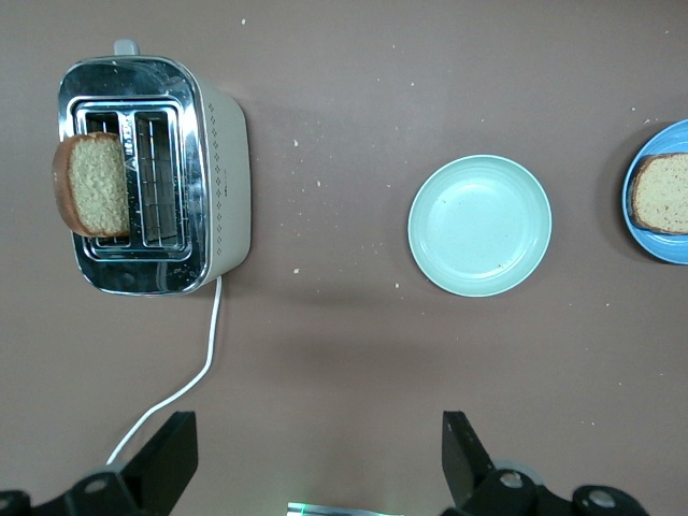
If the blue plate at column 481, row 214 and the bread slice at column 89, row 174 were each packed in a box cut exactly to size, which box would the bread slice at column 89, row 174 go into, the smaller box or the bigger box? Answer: the smaller box
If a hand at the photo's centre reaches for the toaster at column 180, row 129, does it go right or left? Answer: left
